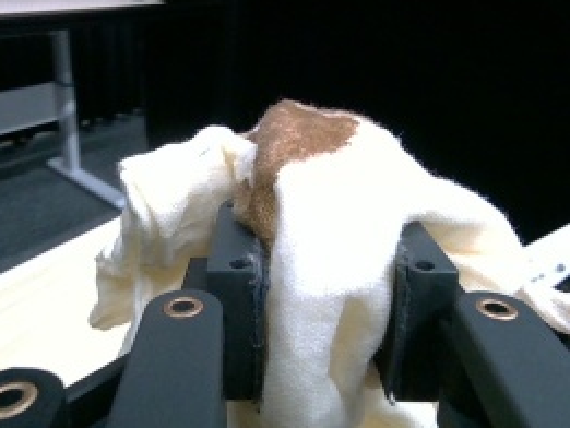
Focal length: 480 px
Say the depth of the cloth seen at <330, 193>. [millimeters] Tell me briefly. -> The estimated depth of the cloth seen at <330, 193> from the camera is 84 mm.
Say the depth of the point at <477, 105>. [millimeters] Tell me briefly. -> The estimated depth of the point at <477, 105> from the camera is 1156 mm.
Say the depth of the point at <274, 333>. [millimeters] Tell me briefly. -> The estimated depth of the point at <274, 333> from the camera is 82 mm.
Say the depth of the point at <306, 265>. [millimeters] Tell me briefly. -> The estimated depth of the point at <306, 265> from the camera is 80 mm.
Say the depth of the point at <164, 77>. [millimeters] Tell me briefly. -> The estimated depth of the point at <164, 77> from the camera is 1633 mm.
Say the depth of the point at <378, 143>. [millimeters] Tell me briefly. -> The estimated depth of the point at <378, 143> from the camera is 95 mm.
